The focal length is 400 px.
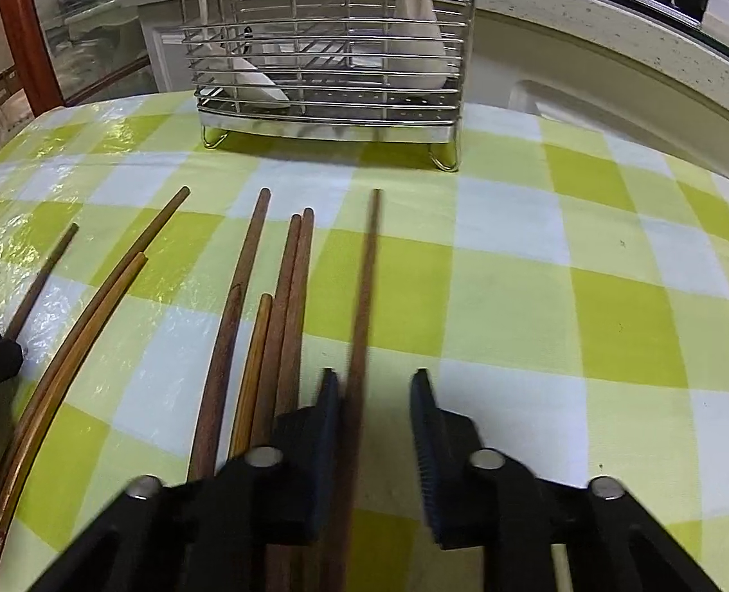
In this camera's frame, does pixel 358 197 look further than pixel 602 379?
Yes

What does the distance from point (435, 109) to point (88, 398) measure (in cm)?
20.4

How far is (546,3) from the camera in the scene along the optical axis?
239 millimetres

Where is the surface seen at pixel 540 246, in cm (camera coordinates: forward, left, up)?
(17.2, -8.2, 2.3)

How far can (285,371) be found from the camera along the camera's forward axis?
0.133 metres

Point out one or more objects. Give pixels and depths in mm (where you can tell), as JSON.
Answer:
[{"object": "rack", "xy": [332, 31]}, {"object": "dark chopstick", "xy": [368, 275], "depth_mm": 163}]

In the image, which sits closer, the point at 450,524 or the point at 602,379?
the point at 450,524

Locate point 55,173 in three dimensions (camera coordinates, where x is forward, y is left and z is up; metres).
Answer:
(0.234, 0.247, 0.095)

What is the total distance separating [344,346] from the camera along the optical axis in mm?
142

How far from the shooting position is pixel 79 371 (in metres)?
0.133

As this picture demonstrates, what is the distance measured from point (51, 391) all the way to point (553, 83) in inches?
17.24

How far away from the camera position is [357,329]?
147 millimetres

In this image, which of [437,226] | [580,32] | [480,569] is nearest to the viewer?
[480,569]

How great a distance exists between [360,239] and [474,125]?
0.134 metres

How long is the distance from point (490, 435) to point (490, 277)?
6.9 centimetres

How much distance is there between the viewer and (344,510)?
0.107 meters

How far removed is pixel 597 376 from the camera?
131mm

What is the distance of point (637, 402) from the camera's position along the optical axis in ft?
0.402
